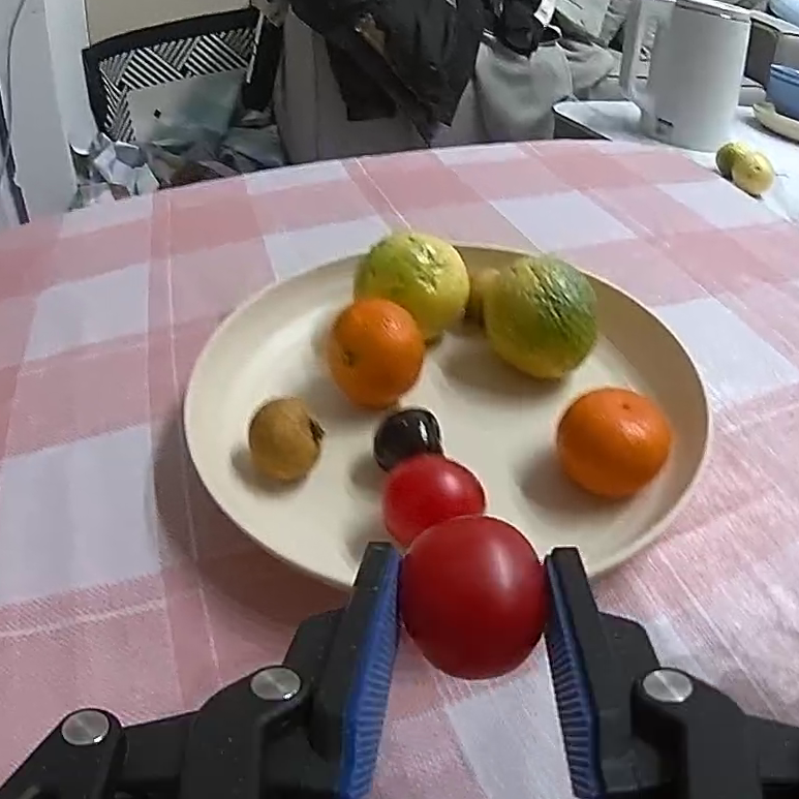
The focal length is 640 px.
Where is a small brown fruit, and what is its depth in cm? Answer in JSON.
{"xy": [284, 437], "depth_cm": 20.7}
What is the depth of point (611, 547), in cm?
20.1
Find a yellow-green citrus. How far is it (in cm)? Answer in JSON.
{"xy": [412, 278], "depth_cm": 25.5}
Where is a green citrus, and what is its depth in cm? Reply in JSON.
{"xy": [542, 317], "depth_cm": 24.6}
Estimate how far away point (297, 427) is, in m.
0.209
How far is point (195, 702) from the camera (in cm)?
15.9
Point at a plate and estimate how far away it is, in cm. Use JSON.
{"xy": [489, 432], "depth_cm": 24.6}
